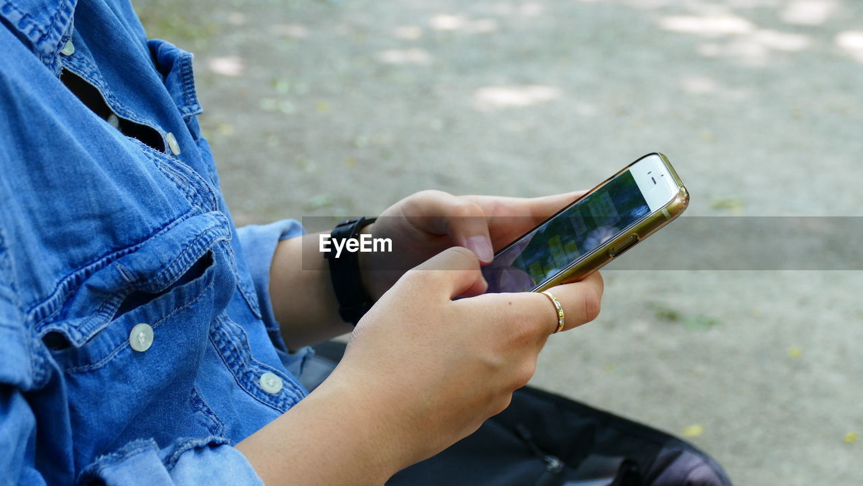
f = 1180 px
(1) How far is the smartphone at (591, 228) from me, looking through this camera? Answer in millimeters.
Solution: 575 mm.
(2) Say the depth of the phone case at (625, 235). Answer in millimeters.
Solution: 558 mm.
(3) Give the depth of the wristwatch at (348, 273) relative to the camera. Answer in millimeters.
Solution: 616 mm.
